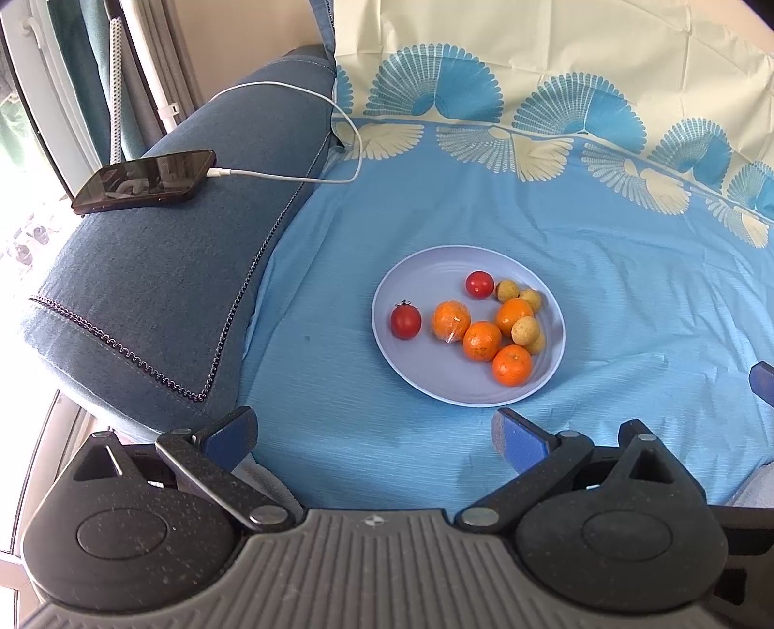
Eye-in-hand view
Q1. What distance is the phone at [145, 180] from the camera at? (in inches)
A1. About 10.8 in.

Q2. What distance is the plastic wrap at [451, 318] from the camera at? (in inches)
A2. About 12.9 in.

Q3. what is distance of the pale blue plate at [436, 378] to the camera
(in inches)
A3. About 12.7 in.

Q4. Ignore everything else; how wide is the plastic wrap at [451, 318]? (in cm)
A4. About 3.5 cm.

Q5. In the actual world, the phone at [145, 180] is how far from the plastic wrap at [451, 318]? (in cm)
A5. About 32.4 cm.

